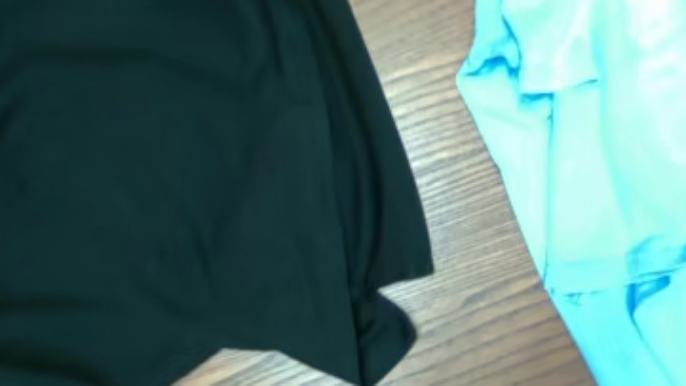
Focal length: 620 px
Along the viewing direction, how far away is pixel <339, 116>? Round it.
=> 46 cm
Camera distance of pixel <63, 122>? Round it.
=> 48 cm
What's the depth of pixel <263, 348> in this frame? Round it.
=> 44 cm
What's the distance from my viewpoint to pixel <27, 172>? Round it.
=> 48 cm
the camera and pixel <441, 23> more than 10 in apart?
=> yes
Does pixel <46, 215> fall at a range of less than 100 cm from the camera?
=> yes
